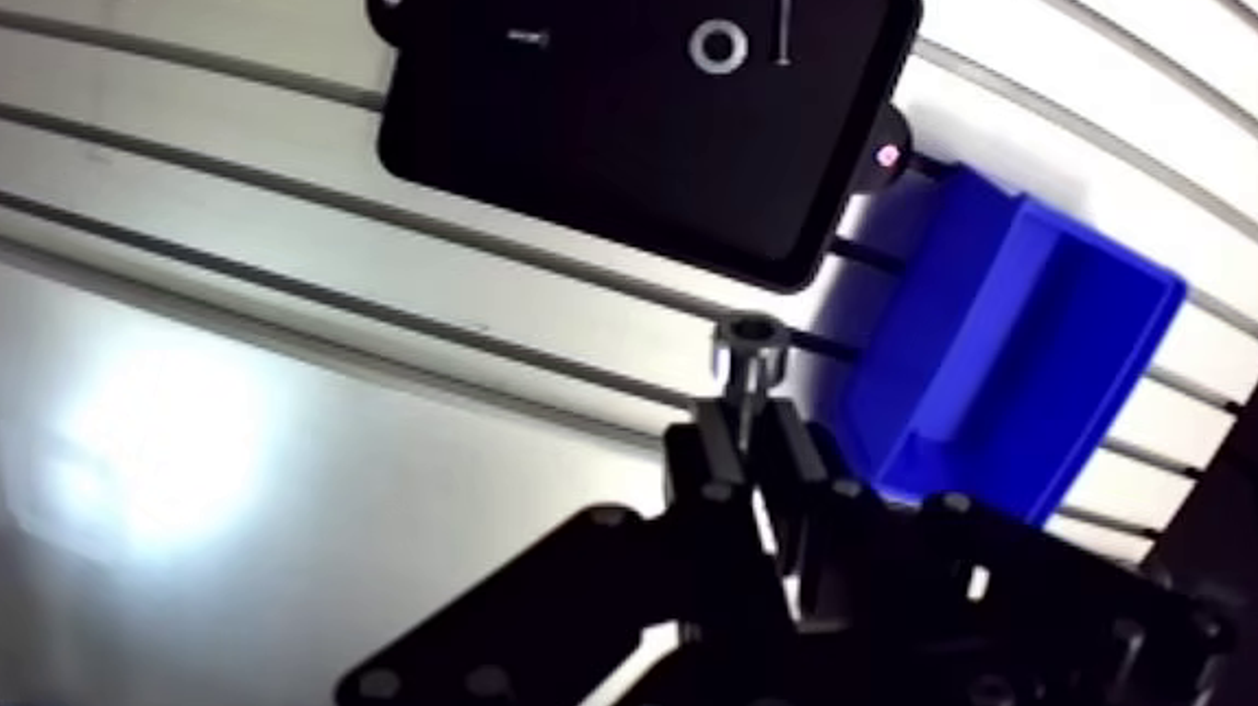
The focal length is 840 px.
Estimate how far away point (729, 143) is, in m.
0.35
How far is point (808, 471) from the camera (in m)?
0.15
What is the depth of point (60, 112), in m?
0.35
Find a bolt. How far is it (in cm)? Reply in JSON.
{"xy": [749, 346], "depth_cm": 16.1}
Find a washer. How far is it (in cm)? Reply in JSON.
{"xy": [718, 44], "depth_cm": 33.0}
